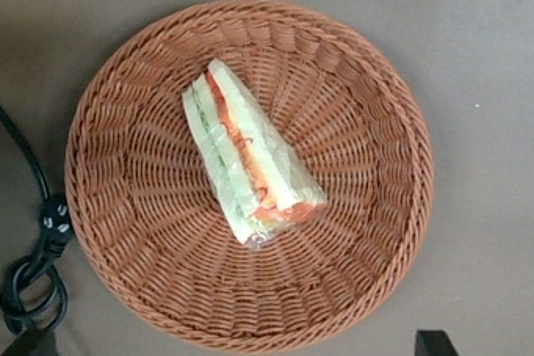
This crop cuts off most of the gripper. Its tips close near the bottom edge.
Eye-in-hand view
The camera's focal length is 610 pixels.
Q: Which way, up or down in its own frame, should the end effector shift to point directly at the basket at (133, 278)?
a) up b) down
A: b
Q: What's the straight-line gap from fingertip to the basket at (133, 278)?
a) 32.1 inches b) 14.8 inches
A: b
